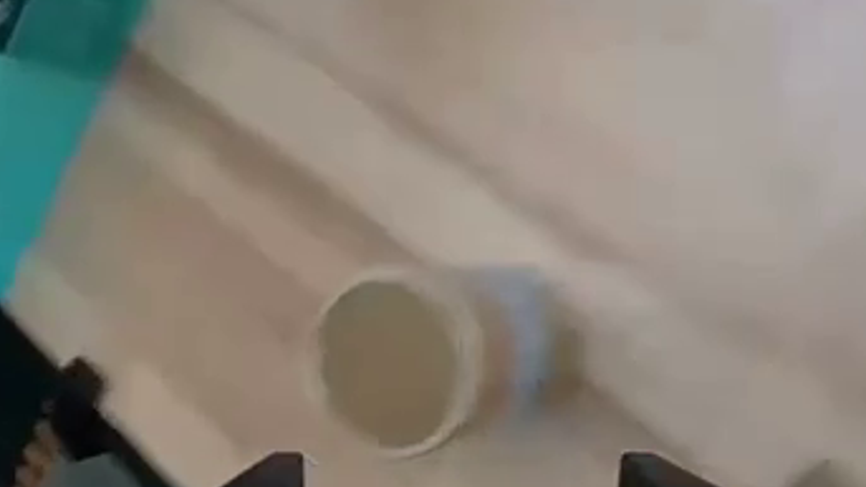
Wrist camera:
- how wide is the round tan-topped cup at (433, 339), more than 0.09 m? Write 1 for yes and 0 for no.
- 0
